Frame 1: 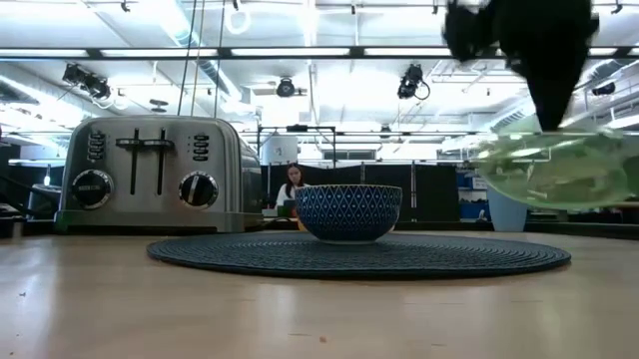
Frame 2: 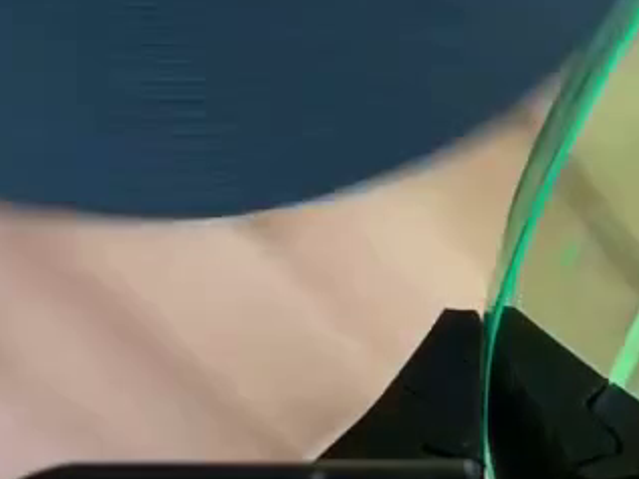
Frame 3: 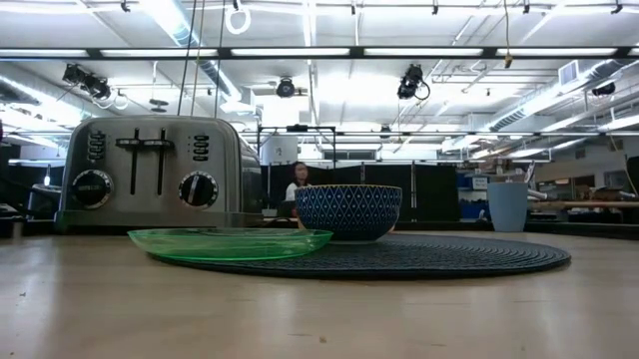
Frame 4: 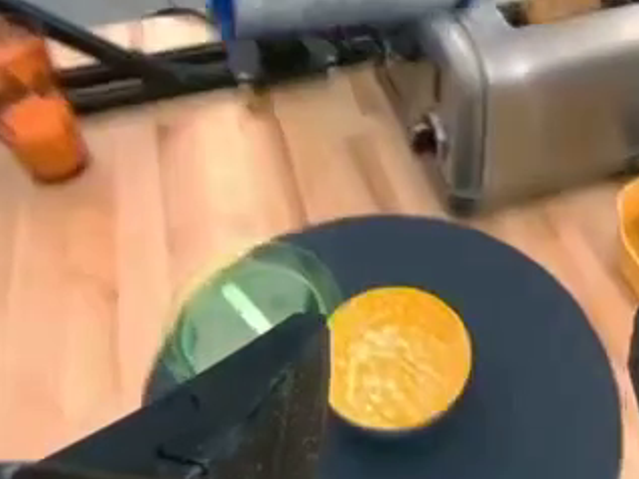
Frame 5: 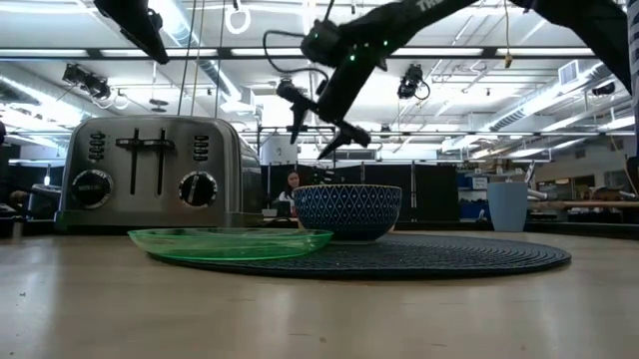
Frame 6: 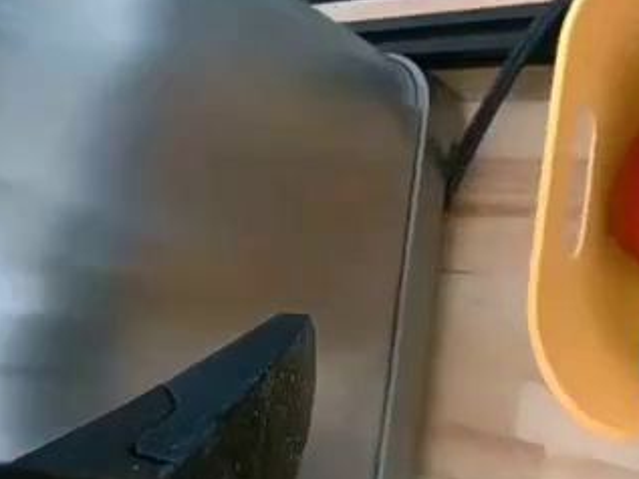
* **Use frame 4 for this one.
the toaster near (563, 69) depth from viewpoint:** 0.535 m
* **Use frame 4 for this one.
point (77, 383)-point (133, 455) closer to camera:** Point (133, 455)
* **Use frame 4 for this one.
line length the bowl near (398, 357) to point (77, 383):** 0.269 m
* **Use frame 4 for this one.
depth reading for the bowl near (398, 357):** 0.505 m
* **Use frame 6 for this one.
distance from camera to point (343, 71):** 0.227 m
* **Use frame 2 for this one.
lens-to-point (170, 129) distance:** 0.194 m
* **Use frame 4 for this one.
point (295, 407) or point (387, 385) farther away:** Point (387, 385)
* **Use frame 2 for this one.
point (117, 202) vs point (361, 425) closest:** Point (361, 425)
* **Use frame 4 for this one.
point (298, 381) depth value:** 0.086 m
